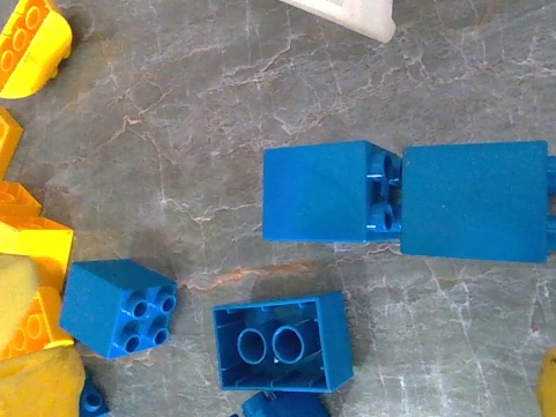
**Question:** Work out how much the end effector should move sideways and vertically to point at the yellow lego at pixel [34, 42]. [mm] Positive means right and down.
**Answer:** [-154, -43]

**Question:** The yellow brick at pixel [39, 238]: how far in front of the fingers, along the direction the hand points? [mm]
**Answer:** 140

**Question:** Does the yellow brick at pixel [39, 238] appear on the left or right relative to the tool tip?
**Answer:** left

**Question:** What's the forward offset of the yellow lego at pixel [34, 42] from the fingertips along the tool axis? [mm]
**Answer:** 193

